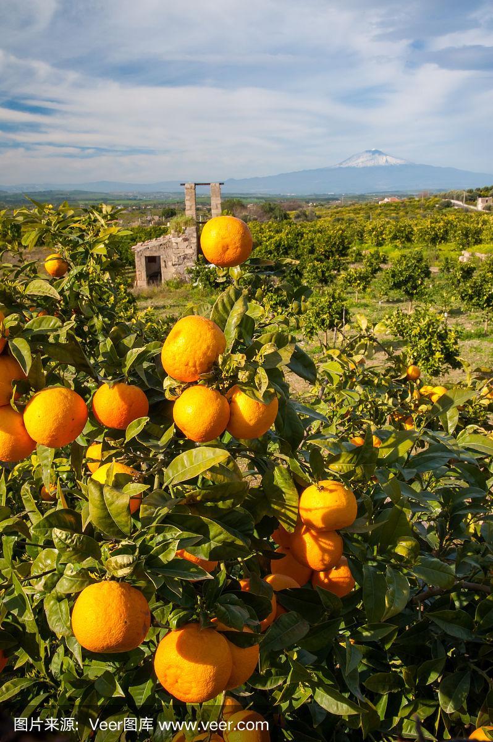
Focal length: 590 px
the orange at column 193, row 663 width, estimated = 8.6 cm
